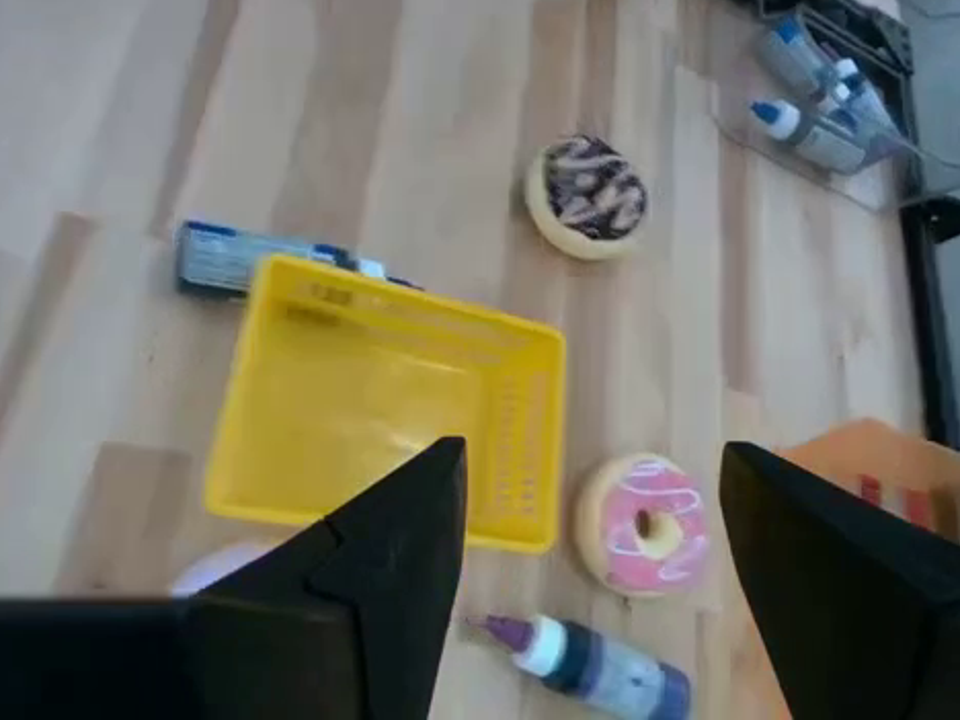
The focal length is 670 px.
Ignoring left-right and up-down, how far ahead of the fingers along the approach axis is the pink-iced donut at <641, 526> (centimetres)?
I'd say 23.3 cm.
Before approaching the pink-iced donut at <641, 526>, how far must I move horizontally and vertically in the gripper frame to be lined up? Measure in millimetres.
Shift 52 mm to the right and 175 mm down.
